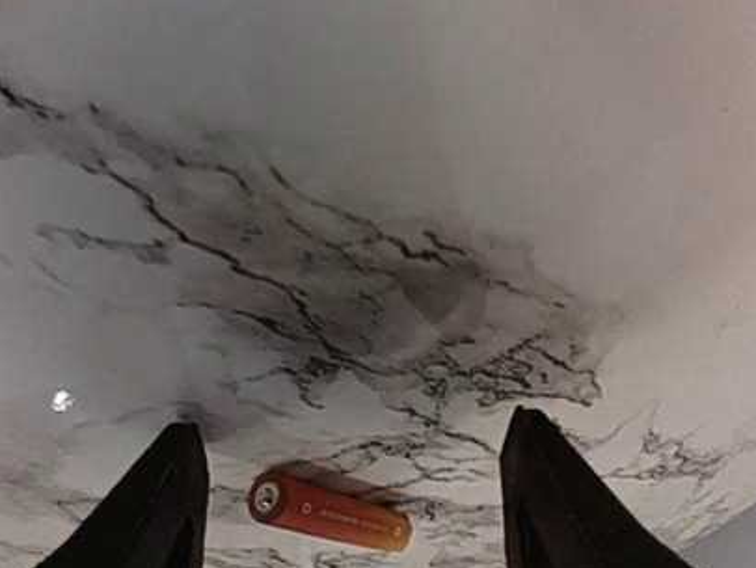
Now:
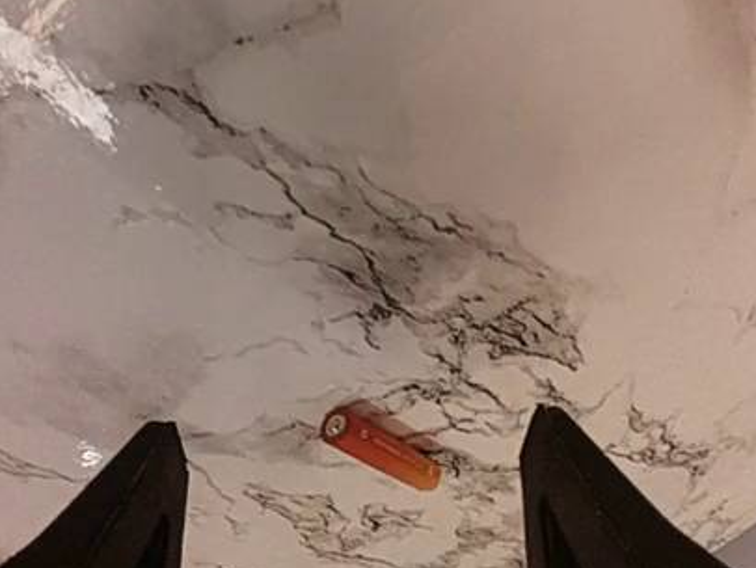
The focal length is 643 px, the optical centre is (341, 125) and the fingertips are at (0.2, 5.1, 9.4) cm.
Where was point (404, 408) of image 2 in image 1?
[361, 466]
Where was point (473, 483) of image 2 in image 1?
[452, 523]
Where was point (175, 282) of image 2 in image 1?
[6, 335]
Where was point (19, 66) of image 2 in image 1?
out of view
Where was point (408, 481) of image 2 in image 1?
[370, 545]
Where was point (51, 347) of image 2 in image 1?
out of view
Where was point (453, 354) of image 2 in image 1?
[429, 406]
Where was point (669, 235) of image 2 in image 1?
[733, 241]
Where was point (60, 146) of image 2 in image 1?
out of view
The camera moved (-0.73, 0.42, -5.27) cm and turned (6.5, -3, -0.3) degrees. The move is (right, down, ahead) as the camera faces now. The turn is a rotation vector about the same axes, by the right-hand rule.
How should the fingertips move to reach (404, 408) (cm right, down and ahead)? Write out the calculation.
Match in image 1: (361, 466)
Lens distortion: significant, but it mostly cancels in the depth
Without the rotation = (361, 466) rotated by (-6.5, 3, 0.3) degrees = (395, 567)
Parallax in y = 567 - 408 = 159 px
Pixels from centre = 567 - 125 = 442 px
Depth = (focal length * move down - pixels from centre * move ahead) / parallax = (643 * 0.42 - 442 * (-5.27)) / 159 = (270.06 - (-2329.34)) / 159 = 2599.4 / 159 = 16.3 cm
Right of the camera: about 1.7 cm
Down from the camera: about 7.7 cm
From the fingertips = (right, down, depth) - fingertips = (1.7, 7.7, 16.3) - (0.2, 5.1, 9.4) = (1.5, 2.6, 6.9) cm
If I closed now, would that point be between the fingertips? no
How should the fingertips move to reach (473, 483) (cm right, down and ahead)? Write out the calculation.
Match in image 1: (452, 523)
Lens distortion: significant, but it mostly cancels in the depth
Without the rotation = (452, 523) rotated by (-6.5, 3, 0.3) degrees = (495, 638)
Parallax in y = 638 - 483 = 155 px
Pixels from centre = 638 - 125 = 513 px
Depth = (focal length * move down - pixels from centre * move ahead) / parallax = (643 * 0.42 - 513 * (-5.27)) / 155 = (270.06 - (-2703.51)) / 155 = 2973.57 / 155 = 19.2 cm
Right of the camera: about 4.5 cm
Down from the camera: about 12.1 cm
From the fingertips = (right, down, depth) - fingertips = (4.5, 12.1, 19.2) - (0.2, 5.1, 9.4) = (4.3, 7.0, 9.8) cm
If I closed now, would that point be between the fingertips? no
